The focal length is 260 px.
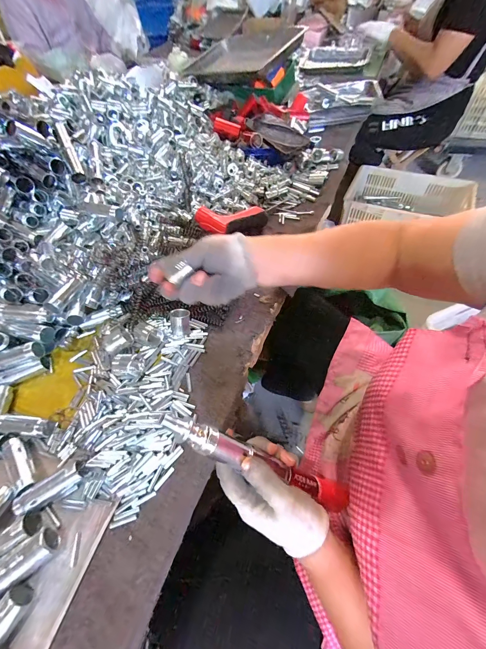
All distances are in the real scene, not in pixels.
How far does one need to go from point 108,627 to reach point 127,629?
18mm

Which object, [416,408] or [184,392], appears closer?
[416,408]

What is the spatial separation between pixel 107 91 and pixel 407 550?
3.328ft

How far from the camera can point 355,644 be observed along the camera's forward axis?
0.742ft

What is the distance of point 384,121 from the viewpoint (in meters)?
1.185

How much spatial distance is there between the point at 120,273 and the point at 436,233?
440 mm

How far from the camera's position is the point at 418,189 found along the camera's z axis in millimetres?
1247

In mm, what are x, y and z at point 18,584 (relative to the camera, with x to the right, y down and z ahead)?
(-216, 250, 254)

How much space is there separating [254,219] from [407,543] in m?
0.477

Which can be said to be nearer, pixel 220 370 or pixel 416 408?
pixel 416 408

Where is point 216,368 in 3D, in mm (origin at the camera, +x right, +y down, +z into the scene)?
(-37, 62, 372)

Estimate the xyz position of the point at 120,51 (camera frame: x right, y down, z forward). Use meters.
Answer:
(-0.615, -1.365, 1.321)

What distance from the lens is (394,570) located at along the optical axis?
19.9 centimetres

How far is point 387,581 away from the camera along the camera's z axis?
201 mm

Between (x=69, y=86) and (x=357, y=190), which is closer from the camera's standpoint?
(x=69, y=86)

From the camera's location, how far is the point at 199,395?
35.6 cm

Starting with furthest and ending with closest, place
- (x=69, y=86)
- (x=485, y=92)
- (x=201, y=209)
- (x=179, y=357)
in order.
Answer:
(x=485, y=92)
(x=69, y=86)
(x=201, y=209)
(x=179, y=357)

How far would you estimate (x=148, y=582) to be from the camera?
0.839ft

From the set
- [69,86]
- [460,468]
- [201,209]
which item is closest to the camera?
[460,468]

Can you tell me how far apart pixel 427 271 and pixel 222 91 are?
3.029ft

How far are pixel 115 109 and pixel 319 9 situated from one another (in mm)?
1654

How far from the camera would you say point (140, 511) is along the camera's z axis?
0.939ft

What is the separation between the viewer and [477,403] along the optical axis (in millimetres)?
194
